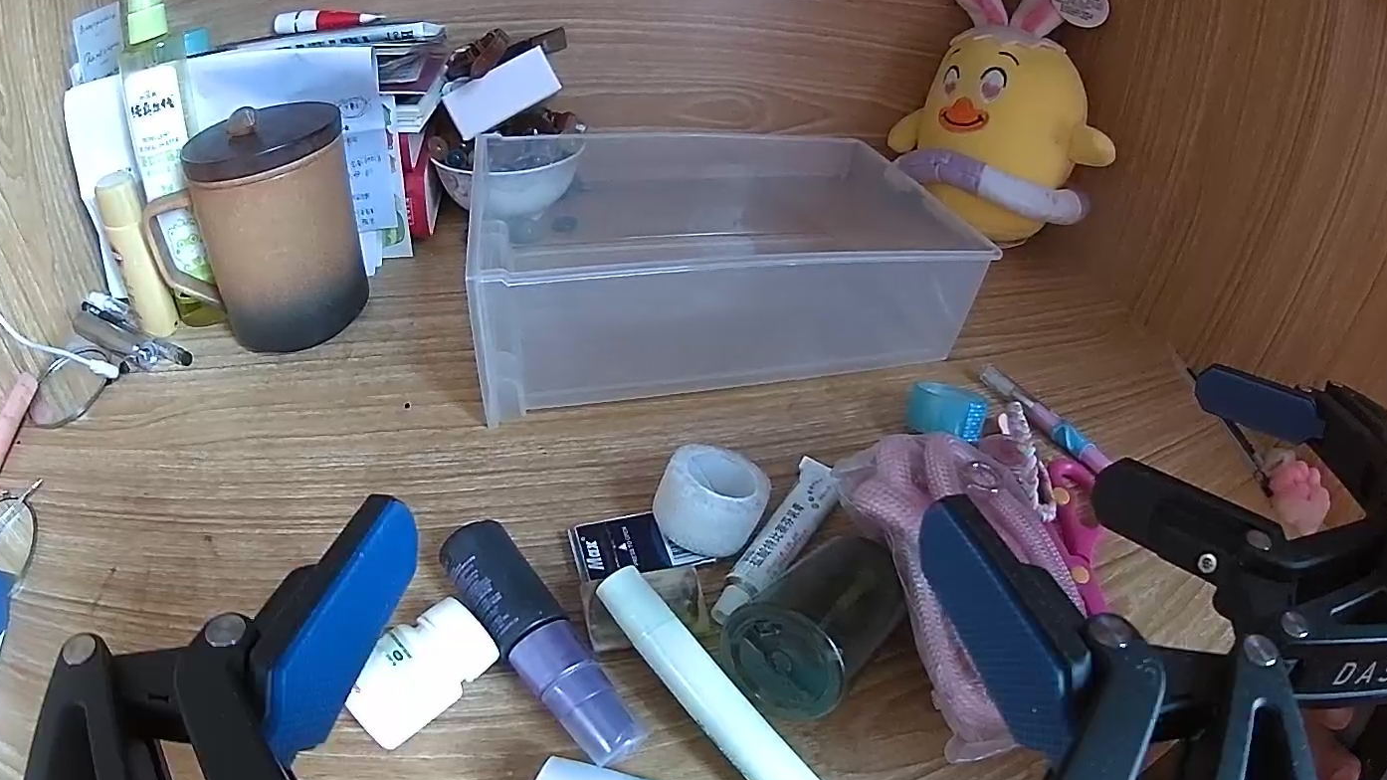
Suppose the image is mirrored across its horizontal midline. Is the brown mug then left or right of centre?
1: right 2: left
2
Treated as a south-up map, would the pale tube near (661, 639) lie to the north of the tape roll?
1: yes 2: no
1
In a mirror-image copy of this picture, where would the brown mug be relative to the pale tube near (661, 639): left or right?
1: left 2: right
2
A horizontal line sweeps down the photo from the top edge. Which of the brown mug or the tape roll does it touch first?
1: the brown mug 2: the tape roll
1
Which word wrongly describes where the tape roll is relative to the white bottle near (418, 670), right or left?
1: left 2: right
1
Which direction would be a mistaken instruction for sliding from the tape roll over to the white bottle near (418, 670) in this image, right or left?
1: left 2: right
2
